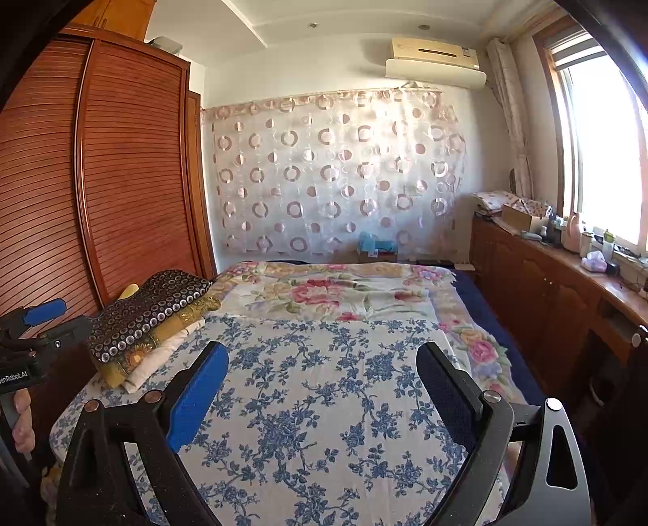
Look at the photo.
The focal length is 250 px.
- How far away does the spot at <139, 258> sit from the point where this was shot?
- 86.3 cm or so.
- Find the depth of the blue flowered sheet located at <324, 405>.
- That's 30.8 cm.
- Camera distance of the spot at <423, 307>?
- Close to 100.9 cm.
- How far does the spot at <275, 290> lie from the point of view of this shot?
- Estimated at 125.6 cm.
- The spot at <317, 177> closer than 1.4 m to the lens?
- No.
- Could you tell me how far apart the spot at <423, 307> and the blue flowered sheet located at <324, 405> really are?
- Approximately 82.1 cm.
